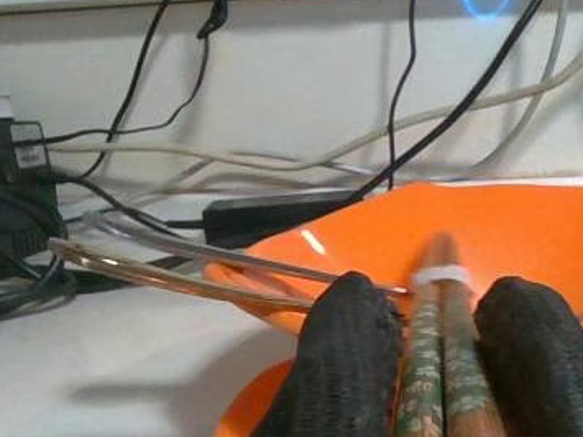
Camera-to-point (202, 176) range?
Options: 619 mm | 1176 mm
619 mm
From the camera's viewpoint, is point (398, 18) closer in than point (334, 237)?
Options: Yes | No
No
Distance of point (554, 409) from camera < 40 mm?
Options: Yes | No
No
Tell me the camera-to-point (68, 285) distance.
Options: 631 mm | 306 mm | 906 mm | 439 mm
439 mm
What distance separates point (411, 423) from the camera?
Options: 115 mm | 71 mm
71 mm
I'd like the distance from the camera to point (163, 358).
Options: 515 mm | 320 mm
320 mm
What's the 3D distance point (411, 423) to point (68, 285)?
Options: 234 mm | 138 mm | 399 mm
399 mm
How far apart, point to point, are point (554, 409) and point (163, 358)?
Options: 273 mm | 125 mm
273 mm
